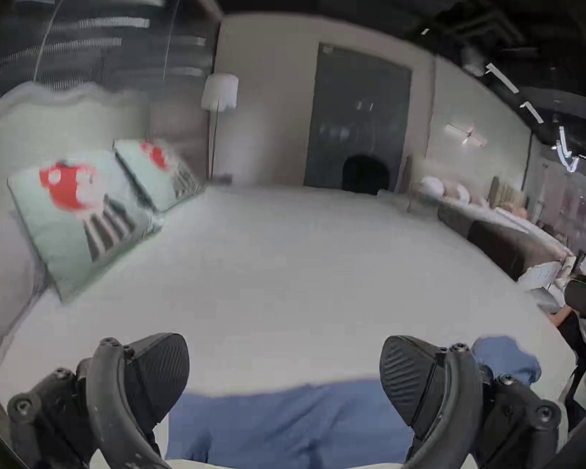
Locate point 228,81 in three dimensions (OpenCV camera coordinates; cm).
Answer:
(-61.0, -150.3, 160.1)

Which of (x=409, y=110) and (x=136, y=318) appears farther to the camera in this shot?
(x=409, y=110)

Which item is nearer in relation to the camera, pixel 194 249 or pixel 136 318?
pixel 136 318

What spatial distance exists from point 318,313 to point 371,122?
2.97 metres

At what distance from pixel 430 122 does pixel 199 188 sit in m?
3.41

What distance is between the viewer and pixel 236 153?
2.62 m

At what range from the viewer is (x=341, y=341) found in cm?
32.3

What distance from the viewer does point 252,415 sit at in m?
0.19

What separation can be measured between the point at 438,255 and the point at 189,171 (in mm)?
1231

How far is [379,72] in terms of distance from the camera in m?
2.19

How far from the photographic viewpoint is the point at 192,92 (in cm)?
176.7

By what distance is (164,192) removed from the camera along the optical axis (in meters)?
0.76

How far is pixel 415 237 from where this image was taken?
2.590 feet

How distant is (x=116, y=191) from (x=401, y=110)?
3370 millimetres

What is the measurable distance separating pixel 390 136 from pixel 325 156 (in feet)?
3.41

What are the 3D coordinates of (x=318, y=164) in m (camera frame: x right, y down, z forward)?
(0.356, -0.989, 2.784)

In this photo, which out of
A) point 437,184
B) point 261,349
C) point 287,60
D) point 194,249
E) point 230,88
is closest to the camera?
point 261,349

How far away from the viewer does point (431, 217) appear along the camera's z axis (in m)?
1.09

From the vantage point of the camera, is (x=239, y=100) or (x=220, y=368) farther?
(x=239, y=100)

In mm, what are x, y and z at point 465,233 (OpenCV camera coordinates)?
(1757, -33, 1623)

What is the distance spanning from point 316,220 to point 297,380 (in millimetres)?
646

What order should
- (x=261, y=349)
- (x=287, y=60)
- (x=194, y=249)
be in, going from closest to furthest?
(x=261, y=349) → (x=194, y=249) → (x=287, y=60)

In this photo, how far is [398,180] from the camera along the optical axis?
2.92 metres
